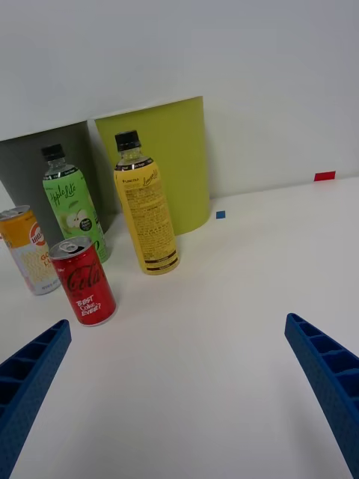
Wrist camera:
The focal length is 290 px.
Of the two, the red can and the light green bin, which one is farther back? The light green bin
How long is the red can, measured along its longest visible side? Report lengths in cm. About 11.2 centimeters
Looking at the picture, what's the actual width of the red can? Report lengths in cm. About 5.1 centimeters
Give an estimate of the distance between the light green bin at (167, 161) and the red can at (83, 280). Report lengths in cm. About 24.8 centimeters
